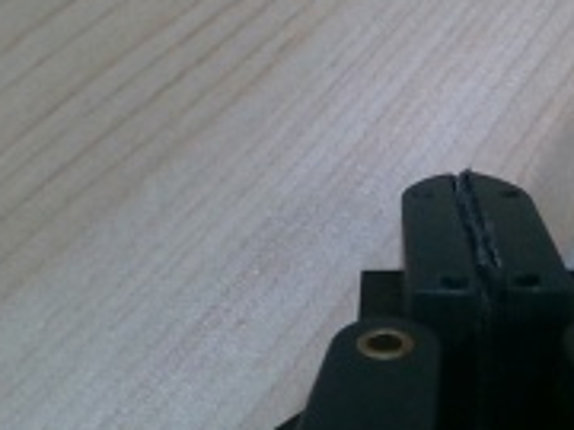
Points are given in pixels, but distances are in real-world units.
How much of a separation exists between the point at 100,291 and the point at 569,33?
0.322 ft

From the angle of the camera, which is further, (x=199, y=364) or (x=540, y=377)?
(x=199, y=364)

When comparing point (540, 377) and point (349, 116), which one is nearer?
point (540, 377)

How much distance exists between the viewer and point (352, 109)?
127 mm

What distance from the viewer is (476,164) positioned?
0.401 feet

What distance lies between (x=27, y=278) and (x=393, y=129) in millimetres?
68

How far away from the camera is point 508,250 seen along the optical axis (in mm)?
79

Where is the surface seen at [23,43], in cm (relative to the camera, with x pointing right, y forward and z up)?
(-4.8, 13.6, 3.2)

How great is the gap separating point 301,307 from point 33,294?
0.044 metres

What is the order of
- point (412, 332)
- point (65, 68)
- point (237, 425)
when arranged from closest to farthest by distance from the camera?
point (412, 332)
point (237, 425)
point (65, 68)

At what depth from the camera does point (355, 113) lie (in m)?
0.127

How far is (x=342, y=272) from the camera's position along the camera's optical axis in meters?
0.119

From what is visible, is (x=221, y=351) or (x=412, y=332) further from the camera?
(x=221, y=351)

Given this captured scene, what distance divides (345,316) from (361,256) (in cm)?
1.1

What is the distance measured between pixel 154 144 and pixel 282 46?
3.0cm

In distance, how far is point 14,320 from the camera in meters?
0.121

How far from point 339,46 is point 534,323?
74 millimetres

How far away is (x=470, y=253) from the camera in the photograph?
81mm

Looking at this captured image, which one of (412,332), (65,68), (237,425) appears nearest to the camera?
(412,332)

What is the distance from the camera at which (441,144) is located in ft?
0.406

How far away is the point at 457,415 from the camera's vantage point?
7.6 centimetres

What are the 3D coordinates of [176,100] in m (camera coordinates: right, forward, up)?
(-0.020, 0.130, 0.021)

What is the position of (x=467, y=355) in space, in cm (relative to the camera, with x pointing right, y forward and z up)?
(2.0, 7.5, -1.6)
